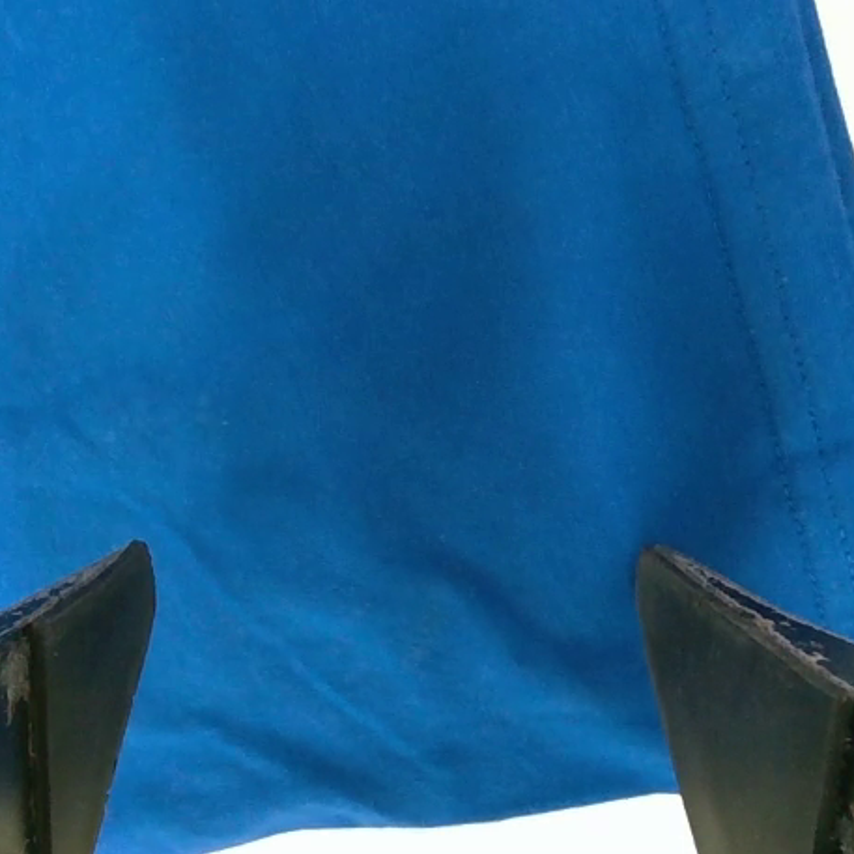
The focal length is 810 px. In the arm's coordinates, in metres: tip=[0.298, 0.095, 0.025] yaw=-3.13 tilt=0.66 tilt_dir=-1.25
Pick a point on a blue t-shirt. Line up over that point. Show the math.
Blue t-shirt: pixel (363, 296)
Where the gripper would land: (406, 544)
Gap right in the image: about -0.008 m
Gap up in the image: about 0.048 m
Image right, in the arm's axes = (cos(yaw), sin(yaw)) = (cos(-3.13), sin(-3.13)) = (-1.000, -0.012)
Image up, in the arm's axes = (-sin(yaw), cos(yaw)) = (0.012, -1.000)
Move = gap right * image right + gap up * image up = -0.008 * (-1.000, -0.012) + 0.048 * (0.012, -1.000) = (0.009, -0.048) m
New position = tip + move = (0.298, 0.095) + (0.009, -0.048) = (0.307, 0.047) m
Length of the move = sqrt(0.009^2 + (-0.048)^2) = 0.049 m
Lined up before moving (within 0.02 m)? 0.049 >= 0.02, so no
